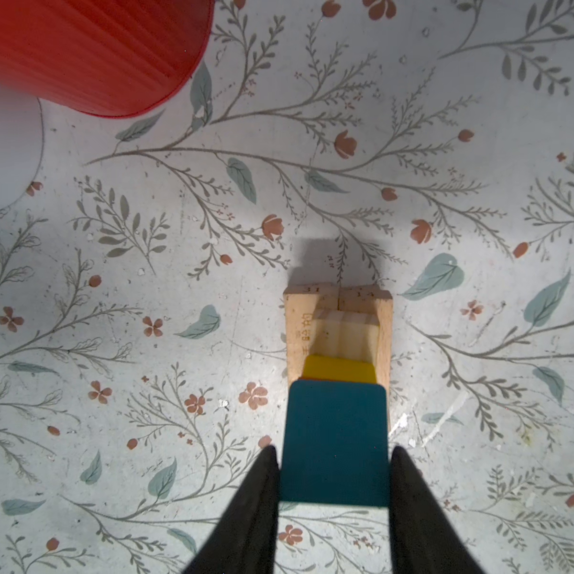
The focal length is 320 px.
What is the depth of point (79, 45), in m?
0.106
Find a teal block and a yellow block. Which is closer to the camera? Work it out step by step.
Teal block: pixel (334, 455), depth ≈ 8.8 cm
Yellow block: pixel (321, 367), depth ≈ 12.6 cm
Depths: 8.8 < 12.6
Closer to the camera: teal block
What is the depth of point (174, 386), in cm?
19.1
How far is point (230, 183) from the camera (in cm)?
16.6
